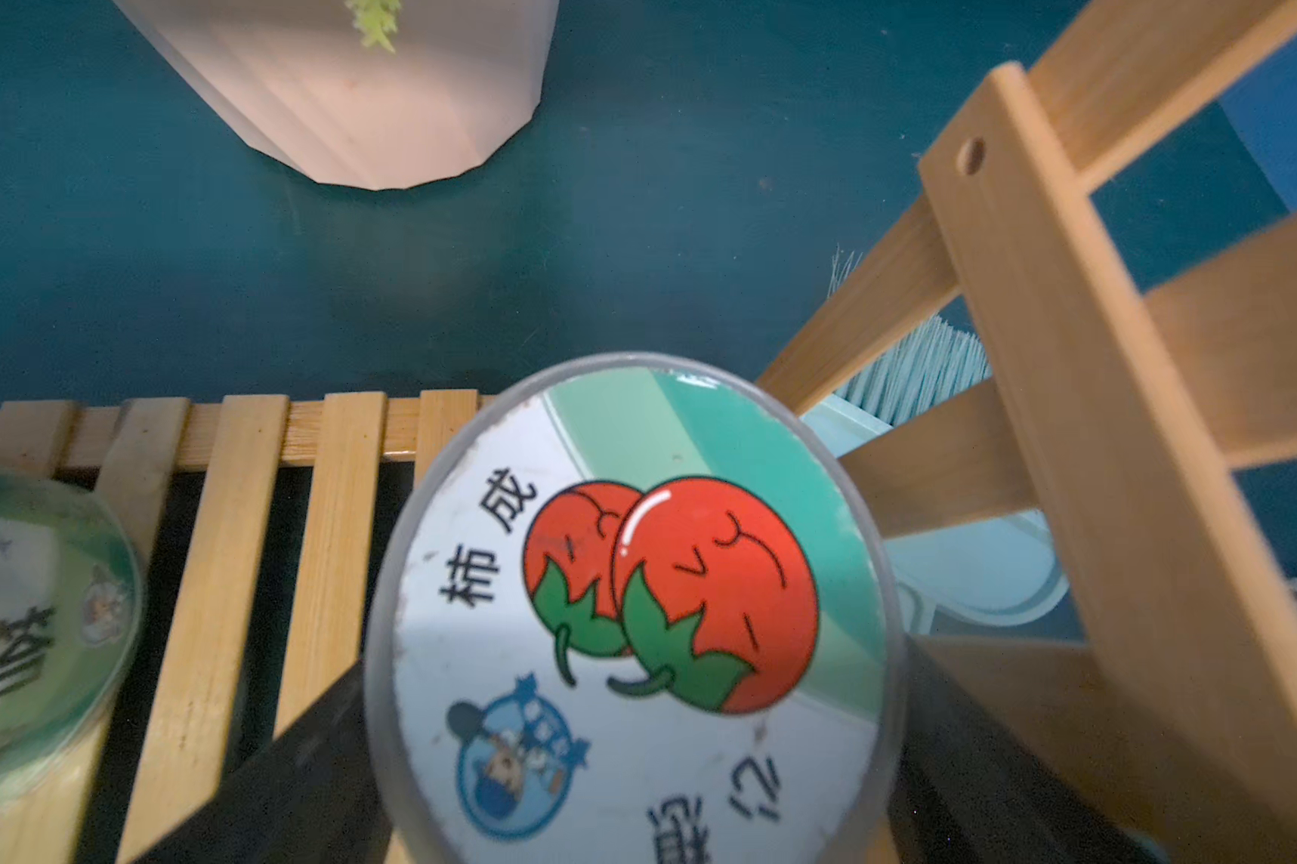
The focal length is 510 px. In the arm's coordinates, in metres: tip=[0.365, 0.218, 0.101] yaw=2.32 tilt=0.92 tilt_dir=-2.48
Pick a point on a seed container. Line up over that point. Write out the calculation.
Seed container: pixel (633, 608)
Spot straight below the gripper: (624, 673)
Offset right in the image ≈ -0.002 m
Offset up in the image ≈ 0.010 m
Image right, in the arm's axes = (cos(yaw), sin(yaw)) = (cos(2.32), sin(2.32)) = (-0.681, 0.732)
Image up, in the arm's axes = (-sin(yaw), cos(yaw)) = (-0.732, -0.681)
Move = offset right · image right + offset up · image up = -0.002 · (-0.681, 0.732) + 0.010 · (-0.732, -0.681) = (-0.006, -0.008) m
Goal = tip + move = (0.365, 0.218) + (-0.006, -0.008) = (0.359, 0.210) m
Length of the move = √((-0.006)² + (-0.008)²) = 0.010 m
Lined up already (within 0.02 m)? 0.010 < 0.02, so yes
